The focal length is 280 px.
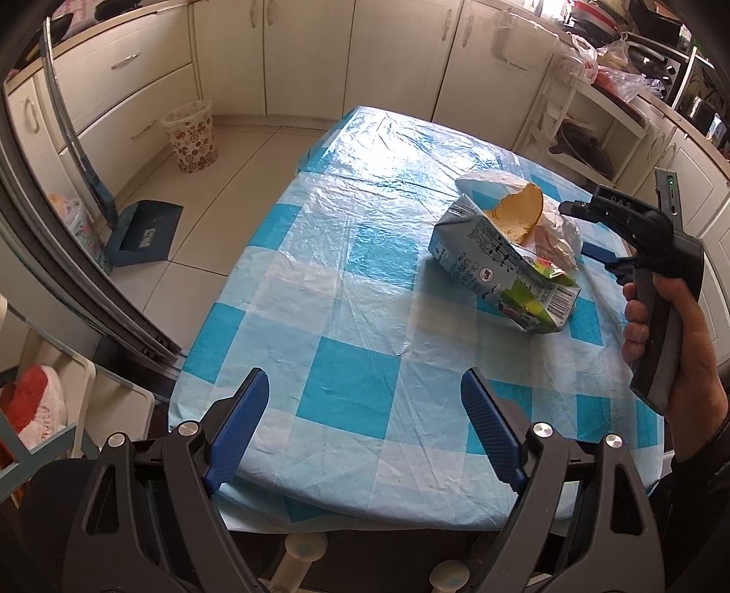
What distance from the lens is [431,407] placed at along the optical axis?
168 millimetres

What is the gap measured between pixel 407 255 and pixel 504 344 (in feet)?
0.357

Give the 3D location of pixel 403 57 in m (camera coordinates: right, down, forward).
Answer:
(0.146, -0.873, 0.742)

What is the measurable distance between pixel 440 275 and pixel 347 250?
0.079 m

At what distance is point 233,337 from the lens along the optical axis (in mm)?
174

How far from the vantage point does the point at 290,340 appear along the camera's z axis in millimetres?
180

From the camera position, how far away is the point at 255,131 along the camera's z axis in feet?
3.569

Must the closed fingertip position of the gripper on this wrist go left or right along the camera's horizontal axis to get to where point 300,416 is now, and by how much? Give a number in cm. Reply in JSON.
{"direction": "left", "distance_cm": 3.7}

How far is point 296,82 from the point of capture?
2.937ft

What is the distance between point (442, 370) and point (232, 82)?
1.389m

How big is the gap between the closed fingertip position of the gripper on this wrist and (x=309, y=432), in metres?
0.059

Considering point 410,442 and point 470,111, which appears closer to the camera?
point 410,442

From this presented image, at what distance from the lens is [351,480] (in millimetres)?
137

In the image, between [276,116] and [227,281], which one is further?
[276,116]

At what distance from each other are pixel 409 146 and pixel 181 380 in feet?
1.184

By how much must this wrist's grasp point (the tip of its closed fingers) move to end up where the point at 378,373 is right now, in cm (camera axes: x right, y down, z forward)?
(1.0, 1.5, 4.6)

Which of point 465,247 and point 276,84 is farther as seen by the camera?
point 276,84

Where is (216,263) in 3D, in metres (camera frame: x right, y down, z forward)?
(-0.410, -0.091, 0.708)

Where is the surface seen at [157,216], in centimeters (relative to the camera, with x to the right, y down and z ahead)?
(-71.5, -27.7, 75.4)

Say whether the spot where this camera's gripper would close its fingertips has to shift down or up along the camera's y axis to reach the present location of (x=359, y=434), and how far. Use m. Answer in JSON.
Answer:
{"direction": "down", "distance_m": 0.048}

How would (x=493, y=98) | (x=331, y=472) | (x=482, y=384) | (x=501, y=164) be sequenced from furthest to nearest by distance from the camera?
(x=493, y=98)
(x=501, y=164)
(x=331, y=472)
(x=482, y=384)

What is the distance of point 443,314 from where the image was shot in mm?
207

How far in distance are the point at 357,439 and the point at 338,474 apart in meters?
0.025

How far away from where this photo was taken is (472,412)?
0.100 metres

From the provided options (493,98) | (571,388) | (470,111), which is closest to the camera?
(571,388)

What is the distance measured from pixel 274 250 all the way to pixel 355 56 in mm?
1029

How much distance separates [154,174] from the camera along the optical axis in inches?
34.88
